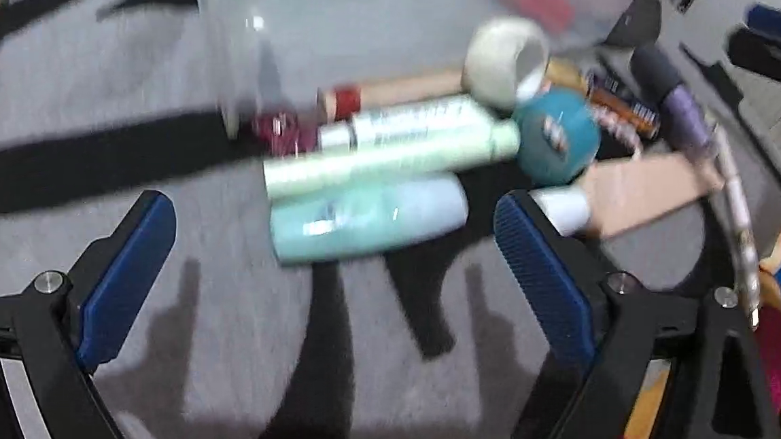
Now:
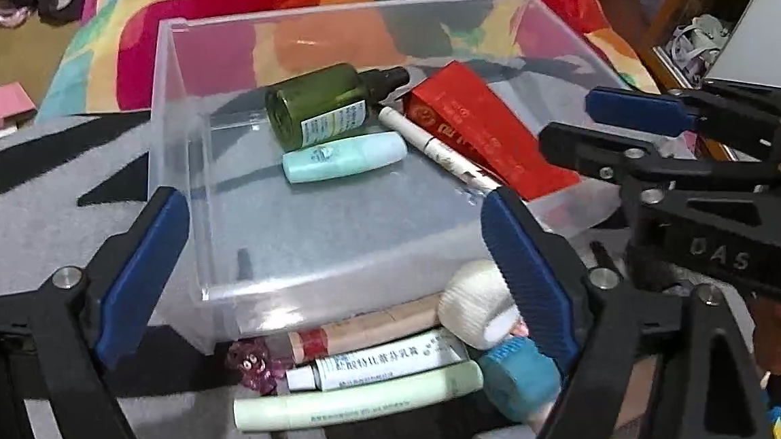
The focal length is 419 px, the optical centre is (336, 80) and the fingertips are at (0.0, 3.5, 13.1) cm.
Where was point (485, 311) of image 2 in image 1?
[513, 52]
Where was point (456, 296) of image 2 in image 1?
[482, 45]
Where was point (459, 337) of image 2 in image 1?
[488, 97]
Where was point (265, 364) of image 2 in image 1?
[294, 130]
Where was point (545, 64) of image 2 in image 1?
out of view
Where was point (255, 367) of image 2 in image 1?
[285, 132]
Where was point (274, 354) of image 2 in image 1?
[304, 122]
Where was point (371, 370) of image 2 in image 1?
[406, 125]
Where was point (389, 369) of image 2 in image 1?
[424, 124]
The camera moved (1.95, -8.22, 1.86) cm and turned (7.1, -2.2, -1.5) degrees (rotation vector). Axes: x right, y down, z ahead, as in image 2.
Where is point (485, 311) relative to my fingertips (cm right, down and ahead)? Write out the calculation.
In image 1: (513, 52)
Lens distortion: too large to triangulate
Depth ≈ 14.1 cm
Right of the camera ≈ 6.0 cm
Down from the camera ≈ 9.3 cm
Offset = (right, down, depth) - fingertips = (6.0, 9.3, 14.1) - (0.0, 3.5, 13.1) = (6.0, 5.8, 1.0) cm
Would the fingertips close on that exact spot? no
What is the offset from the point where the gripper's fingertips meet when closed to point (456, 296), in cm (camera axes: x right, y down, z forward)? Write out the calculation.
In image 1: (482, 45)
Lens distortion: too large to triangulate
Depth ≈ 15.3 cm
Right of the camera ≈ 5.0 cm
Down from the camera ≈ 9.0 cm
Offset = (right, down, depth) - fingertips = (5.0, 9.0, 15.3) - (0.0, 3.5, 13.1) = (5.0, 5.5, 2.2) cm
Would the fingertips close on that exact spot? no
